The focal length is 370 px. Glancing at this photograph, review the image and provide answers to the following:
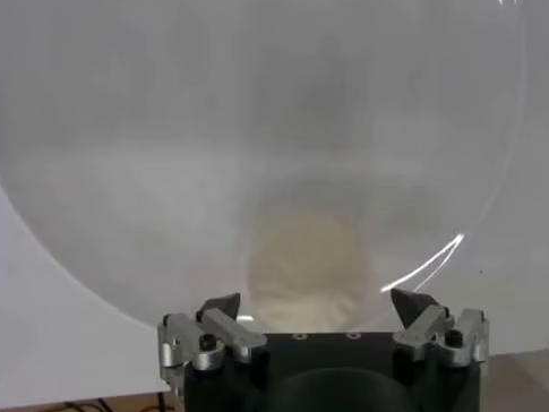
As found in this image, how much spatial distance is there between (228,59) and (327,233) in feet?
0.409

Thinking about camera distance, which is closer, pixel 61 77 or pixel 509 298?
pixel 61 77

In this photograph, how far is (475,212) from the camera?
0.269m

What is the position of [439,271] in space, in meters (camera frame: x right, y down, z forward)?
(0.127, 0.050, 0.277)

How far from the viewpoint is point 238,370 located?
14.3 cm

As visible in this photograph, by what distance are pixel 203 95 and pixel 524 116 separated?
226mm

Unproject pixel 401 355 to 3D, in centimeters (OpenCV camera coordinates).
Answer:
(5.1, 6.1, 14.6)

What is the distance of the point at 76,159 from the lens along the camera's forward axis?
21.8cm

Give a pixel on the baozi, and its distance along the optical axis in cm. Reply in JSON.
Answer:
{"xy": [308, 264], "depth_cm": 24.3}

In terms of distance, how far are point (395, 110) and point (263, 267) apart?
0.135m

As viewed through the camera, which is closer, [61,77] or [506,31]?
[61,77]

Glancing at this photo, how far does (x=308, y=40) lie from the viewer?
0.224m

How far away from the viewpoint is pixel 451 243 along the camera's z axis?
0.272m

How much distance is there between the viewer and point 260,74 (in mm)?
225

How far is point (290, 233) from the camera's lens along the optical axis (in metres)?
0.247

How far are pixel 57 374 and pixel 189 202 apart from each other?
0.475ft

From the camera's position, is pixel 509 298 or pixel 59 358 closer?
pixel 59 358

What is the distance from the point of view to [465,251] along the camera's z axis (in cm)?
27.7
